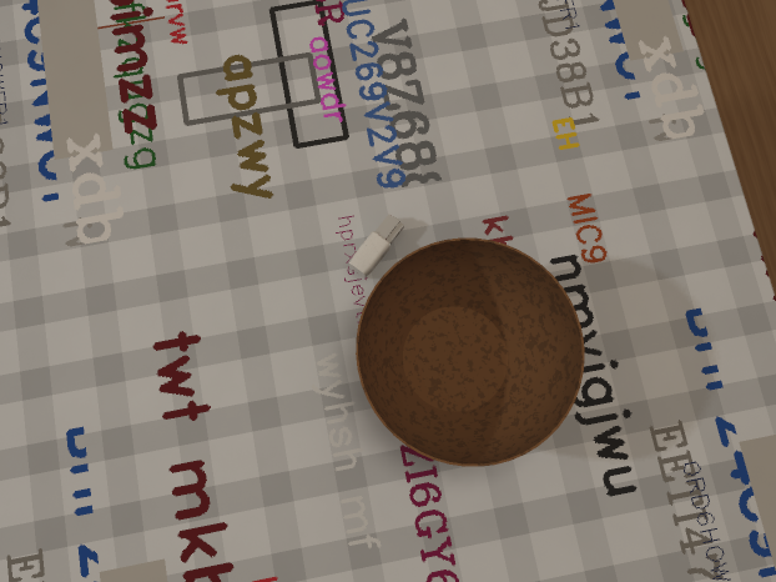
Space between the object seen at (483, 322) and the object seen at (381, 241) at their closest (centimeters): 2.8
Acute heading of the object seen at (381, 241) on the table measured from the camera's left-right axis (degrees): 53
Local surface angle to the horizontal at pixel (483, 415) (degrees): 51
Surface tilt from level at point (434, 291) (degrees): 54
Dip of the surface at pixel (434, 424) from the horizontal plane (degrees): 55
